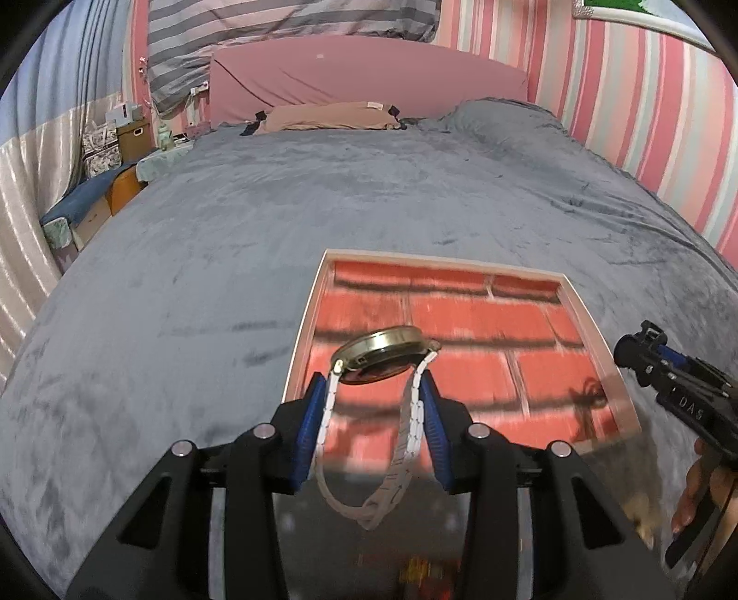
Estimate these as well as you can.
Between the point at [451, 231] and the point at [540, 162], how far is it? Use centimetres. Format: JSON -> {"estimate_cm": 63.3}
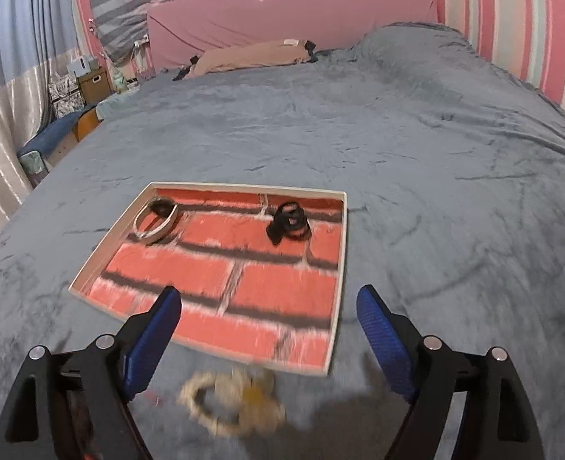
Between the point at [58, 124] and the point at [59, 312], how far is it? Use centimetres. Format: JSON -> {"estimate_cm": 174.5}
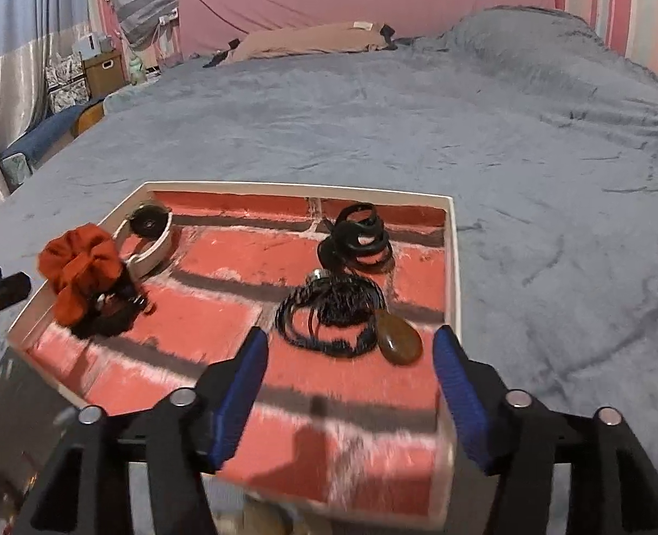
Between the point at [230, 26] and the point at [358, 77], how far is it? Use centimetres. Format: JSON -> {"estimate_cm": 111.9}
